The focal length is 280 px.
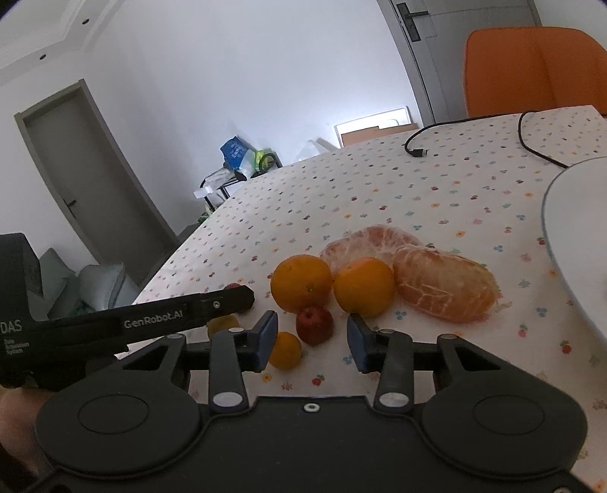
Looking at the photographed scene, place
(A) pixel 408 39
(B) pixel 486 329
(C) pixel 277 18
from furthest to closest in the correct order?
(C) pixel 277 18
(A) pixel 408 39
(B) pixel 486 329

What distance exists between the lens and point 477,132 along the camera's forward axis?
317 mm

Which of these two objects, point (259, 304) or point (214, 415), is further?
point (259, 304)

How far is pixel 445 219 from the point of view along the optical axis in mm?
213

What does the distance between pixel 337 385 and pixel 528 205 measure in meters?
0.200

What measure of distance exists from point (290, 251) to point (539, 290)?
0.218 metres

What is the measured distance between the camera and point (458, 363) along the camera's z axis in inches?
2.72

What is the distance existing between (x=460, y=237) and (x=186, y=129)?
224.7cm

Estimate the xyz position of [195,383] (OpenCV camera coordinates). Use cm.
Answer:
(-8.7, 9.8, 18.2)

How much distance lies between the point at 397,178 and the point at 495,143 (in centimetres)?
14.1

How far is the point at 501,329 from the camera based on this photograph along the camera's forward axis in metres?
0.123

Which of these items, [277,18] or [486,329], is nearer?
[486,329]

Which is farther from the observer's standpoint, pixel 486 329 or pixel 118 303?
pixel 118 303

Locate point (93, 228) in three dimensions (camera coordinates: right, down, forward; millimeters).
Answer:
(-1883, -199, 1902)

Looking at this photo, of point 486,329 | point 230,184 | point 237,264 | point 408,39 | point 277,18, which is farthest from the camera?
point 230,184

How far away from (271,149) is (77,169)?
1.768m

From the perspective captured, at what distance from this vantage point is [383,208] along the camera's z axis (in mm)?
266

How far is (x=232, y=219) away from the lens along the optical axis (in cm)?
41.9

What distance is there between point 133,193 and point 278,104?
1620mm

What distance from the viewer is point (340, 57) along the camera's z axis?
1.302 metres

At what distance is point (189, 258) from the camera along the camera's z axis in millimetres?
374

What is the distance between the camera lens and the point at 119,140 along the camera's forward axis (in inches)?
84.77

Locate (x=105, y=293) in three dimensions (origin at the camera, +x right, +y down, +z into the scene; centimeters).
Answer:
(-112.4, 22.8, 123.2)
